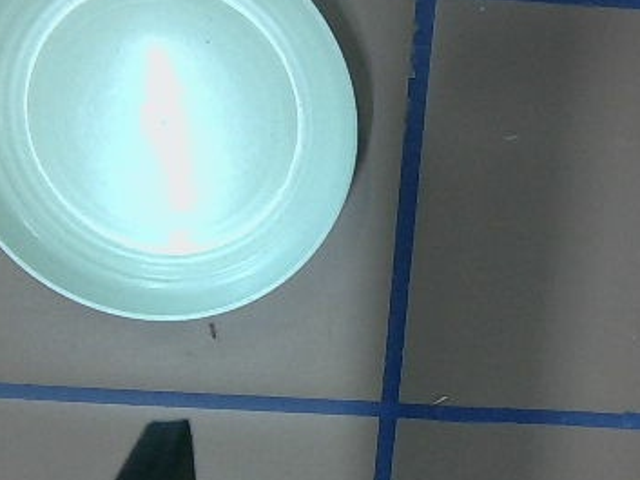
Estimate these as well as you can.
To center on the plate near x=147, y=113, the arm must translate left.
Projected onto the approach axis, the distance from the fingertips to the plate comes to 0.274 metres.
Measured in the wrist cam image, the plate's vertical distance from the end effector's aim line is 0.041 metres up.
